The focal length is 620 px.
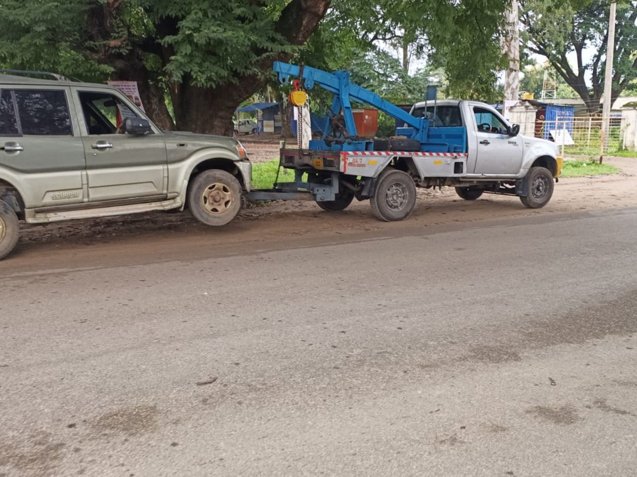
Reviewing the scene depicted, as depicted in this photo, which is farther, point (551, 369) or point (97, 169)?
point (97, 169)

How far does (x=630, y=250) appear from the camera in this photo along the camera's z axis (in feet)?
26.7

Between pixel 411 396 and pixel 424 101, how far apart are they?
350 inches

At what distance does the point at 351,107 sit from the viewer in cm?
1090

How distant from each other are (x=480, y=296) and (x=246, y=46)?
5.36 meters

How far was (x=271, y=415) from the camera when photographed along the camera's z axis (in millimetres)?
3473

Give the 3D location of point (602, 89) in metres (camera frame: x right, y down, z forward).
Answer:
(18.61, -9.77, 40.97)

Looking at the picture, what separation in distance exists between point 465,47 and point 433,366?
743cm

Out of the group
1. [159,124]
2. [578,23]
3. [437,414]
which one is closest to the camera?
[437,414]

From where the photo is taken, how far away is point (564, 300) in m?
5.83

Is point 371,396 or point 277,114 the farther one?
point 277,114

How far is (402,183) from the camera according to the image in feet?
34.4

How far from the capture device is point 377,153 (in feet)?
32.9

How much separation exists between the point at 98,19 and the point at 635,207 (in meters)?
10.7

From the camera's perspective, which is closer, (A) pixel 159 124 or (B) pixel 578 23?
(A) pixel 159 124

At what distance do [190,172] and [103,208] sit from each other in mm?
1248

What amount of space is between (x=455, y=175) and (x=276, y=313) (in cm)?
662

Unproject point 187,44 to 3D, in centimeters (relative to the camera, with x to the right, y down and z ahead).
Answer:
(-192, -284, 893)

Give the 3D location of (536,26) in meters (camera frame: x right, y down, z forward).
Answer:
(10.50, -10.30, 30.05)

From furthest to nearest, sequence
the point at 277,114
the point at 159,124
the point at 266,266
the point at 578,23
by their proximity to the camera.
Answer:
the point at 277,114
the point at 578,23
the point at 159,124
the point at 266,266

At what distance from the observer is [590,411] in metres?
3.63

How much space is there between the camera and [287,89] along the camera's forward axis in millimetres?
11684

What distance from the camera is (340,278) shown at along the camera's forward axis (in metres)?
6.45
